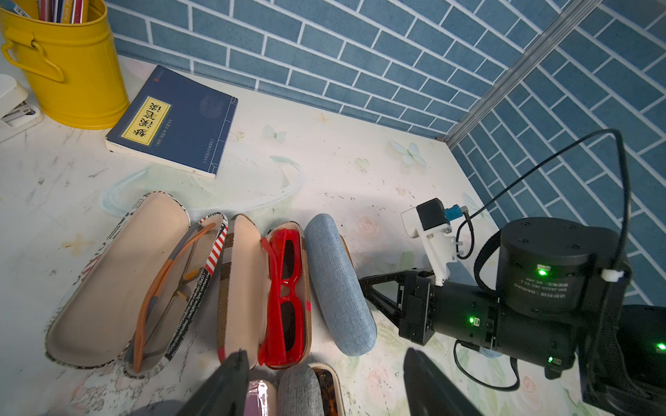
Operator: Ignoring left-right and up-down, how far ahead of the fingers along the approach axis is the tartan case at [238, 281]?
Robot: ~128 millimetres
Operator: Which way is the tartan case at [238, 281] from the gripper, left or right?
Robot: left
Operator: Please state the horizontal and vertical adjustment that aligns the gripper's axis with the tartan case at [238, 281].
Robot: 90 millimetres left, 72 millimetres down
